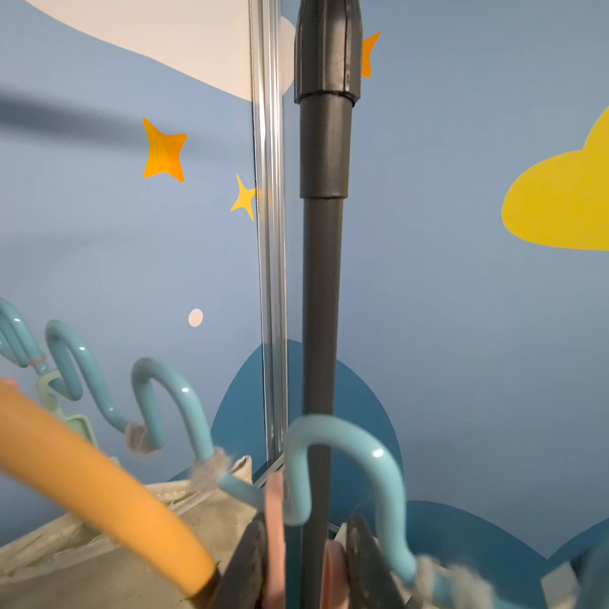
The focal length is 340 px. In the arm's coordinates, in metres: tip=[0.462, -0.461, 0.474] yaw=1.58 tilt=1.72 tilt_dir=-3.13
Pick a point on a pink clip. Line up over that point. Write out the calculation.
Pink clip: pixel (275, 527)
Where the gripper would land: (302, 524)
Error right in the image ≈ -0.007 m
Error up in the image ≈ -0.009 m
Image right, in the arm's axes = (cos(yaw), sin(yaw)) = (cos(1.58), sin(1.58)) = (-0.009, 1.000)
Image up, in the arm's axes = (-sin(yaw), cos(yaw)) = (-1.000, -0.009)
Move = error right × image right + error up × image up = -0.007 × (-0.009, 1.000) + (-0.009) × (-1.000, -0.009) = (0.009, -0.007) m
Target = tip + move = (0.462, -0.461) + (0.009, -0.007) = (0.471, -0.468) m
Length of the move = √(0.009² + (-0.007)²) = 0.011 m
Lined up to begin with (within 0.02 m)? 0.011 < 0.02, so yes
